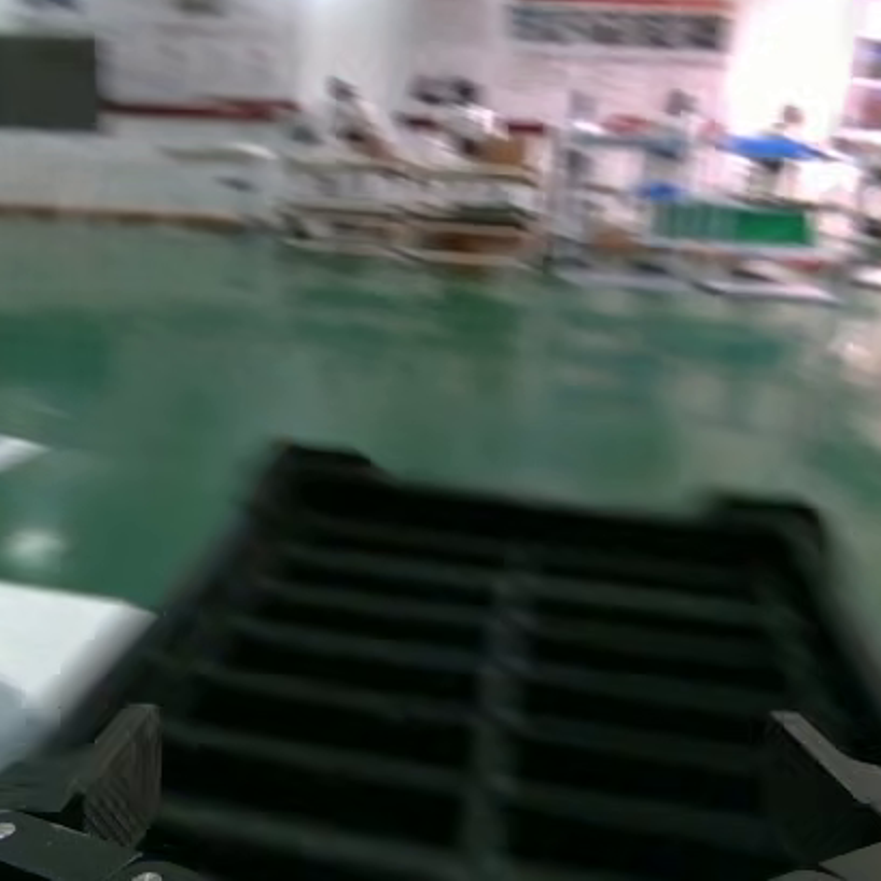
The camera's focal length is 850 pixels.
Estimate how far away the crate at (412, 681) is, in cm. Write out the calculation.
Actual size: about 33.5 cm
Edges: (123, 664), (873, 664)
Size in the image = 873 - 123 = 750 px
Depth = focal length * actual size / size in the image = 850 * 33.5 / 750 = 38.0 cm
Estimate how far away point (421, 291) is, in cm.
511.2
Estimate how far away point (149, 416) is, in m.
3.031
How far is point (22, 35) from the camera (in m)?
6.001
